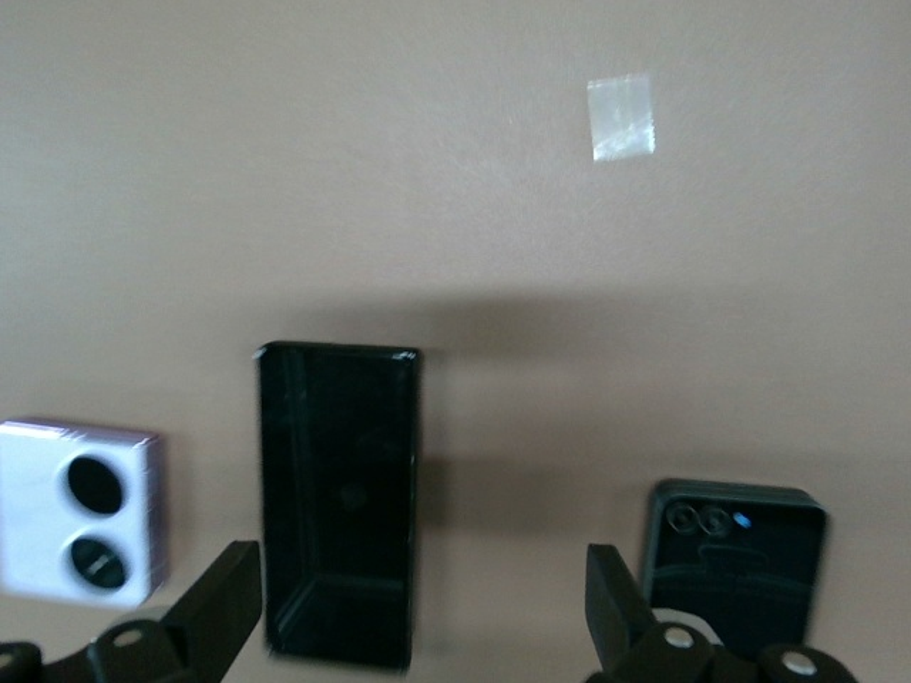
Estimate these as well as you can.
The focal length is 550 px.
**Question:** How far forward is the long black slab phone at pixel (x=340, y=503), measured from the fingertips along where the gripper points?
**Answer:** 7.6 centimeters

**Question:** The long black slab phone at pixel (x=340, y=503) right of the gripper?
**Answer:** nope

